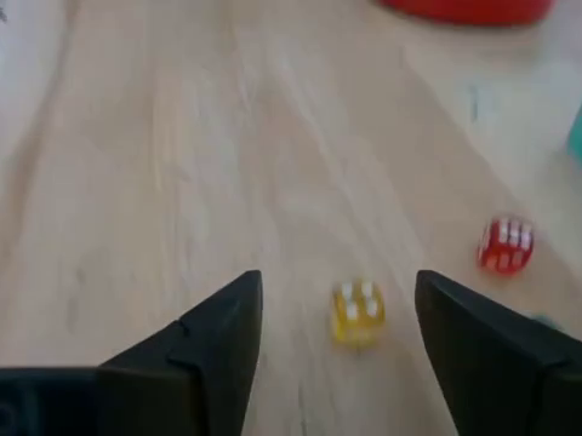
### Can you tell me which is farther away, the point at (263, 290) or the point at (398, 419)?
The point at (263, 290)

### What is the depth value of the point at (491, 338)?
69 millimeters

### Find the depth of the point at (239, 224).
146 millimeters

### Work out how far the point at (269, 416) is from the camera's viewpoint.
104 millimeters

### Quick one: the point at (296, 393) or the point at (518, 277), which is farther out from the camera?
The point at (518, 277)

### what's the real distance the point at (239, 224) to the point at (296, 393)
63 millimeters

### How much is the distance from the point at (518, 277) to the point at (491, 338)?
78 millimeters

